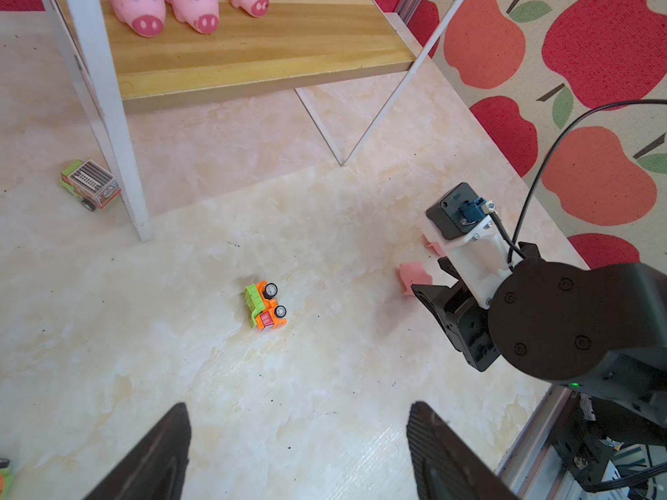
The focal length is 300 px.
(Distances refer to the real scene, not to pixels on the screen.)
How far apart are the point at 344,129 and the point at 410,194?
141mm

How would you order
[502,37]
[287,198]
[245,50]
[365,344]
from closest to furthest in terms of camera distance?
[245,50]
[365,344]
[287,198]
[502,37]

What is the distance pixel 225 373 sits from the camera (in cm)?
27.4

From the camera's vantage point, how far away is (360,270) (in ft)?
1.270

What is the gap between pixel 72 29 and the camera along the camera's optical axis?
15.7 centimetres

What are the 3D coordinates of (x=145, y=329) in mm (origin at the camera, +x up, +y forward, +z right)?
(-68, 256, -173)

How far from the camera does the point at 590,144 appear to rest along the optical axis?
607mm

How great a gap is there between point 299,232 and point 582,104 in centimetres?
59.0

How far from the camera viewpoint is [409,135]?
542 millimetres

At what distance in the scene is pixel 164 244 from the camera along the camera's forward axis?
0.954 feet

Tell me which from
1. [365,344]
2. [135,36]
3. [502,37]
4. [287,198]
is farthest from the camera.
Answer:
[502,37]

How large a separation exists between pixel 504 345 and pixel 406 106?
497 mm

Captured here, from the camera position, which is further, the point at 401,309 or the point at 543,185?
the point at 543,185

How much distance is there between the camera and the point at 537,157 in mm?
671

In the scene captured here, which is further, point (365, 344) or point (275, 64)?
point (365, 344)

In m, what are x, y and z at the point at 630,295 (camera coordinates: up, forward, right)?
(-0.019, 0.147, 0.130)

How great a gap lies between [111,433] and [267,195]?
26.6 cm

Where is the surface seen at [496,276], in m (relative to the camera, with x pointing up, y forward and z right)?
(-0.020, 0.255, 0.128)

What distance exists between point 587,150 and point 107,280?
79.5 cm

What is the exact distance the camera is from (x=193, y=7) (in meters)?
0.184

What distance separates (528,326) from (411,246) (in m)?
0.268

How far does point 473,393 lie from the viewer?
0.391m

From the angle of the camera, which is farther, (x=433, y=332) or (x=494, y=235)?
(x=433, y=332)
